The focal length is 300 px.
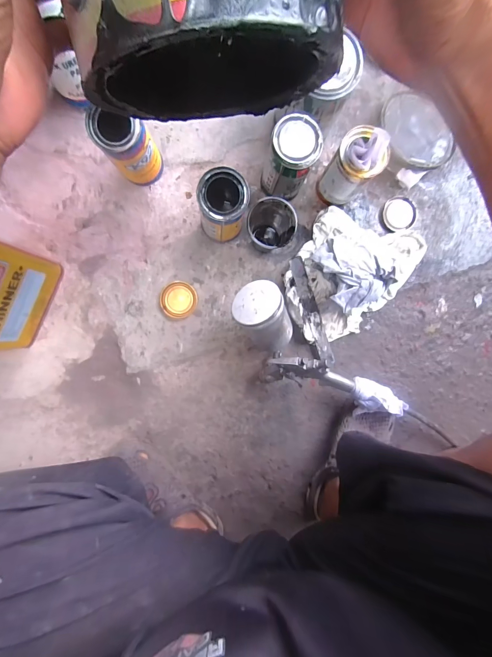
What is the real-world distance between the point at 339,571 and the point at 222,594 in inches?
6.65

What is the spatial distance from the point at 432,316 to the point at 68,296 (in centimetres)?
68.6

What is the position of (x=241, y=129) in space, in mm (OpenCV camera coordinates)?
(-9, -357, 553)

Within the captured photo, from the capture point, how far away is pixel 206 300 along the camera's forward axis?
0.558 metres

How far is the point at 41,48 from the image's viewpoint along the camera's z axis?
0.614ft

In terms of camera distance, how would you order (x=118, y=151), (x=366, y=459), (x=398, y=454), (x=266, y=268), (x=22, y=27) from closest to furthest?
(x=22, y=27) < (x=398, y=454) < (x=366, y=459) < (x=118, y=151) < (x=266, y=268)

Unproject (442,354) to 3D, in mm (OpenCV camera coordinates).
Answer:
(388, 51, 600)

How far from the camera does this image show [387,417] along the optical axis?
0.565m

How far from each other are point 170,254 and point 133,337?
0.542 ft

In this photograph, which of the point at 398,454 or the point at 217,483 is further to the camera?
the point at 217,483

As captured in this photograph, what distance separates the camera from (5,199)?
1.790 feet

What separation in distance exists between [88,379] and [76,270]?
7.83 inches

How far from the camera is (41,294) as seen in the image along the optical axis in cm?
51.0

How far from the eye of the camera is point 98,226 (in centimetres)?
55.5

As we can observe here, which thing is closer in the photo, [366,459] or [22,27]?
[22,27]

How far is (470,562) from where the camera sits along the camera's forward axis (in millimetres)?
218

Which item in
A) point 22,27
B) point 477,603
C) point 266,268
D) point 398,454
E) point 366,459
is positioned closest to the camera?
point 22,27

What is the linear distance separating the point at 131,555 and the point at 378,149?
0.571m

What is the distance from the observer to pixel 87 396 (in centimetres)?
55.7

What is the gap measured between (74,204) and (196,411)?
1.431 feet

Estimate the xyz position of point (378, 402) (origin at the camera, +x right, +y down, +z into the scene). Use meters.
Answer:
(0.225, 0.127, 0.517)

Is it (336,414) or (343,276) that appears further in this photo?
(336,414)

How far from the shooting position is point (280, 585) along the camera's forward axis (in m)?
0.216
